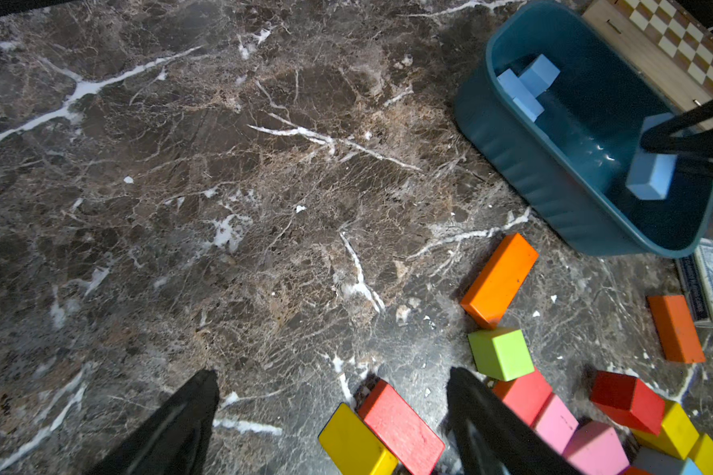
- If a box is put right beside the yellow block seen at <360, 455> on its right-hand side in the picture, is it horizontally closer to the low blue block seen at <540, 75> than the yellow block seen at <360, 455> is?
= yes
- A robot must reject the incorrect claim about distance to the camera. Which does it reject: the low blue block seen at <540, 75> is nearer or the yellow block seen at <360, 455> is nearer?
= the low blue block is nearer
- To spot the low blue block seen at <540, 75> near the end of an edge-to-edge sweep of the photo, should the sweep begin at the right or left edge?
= left
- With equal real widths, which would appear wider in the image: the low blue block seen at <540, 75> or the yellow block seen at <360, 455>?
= the yellow block
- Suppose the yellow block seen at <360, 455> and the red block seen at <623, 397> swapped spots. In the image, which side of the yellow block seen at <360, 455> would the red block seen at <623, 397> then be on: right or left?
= left
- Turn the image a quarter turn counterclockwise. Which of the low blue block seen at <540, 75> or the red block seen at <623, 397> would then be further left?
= the low blue block
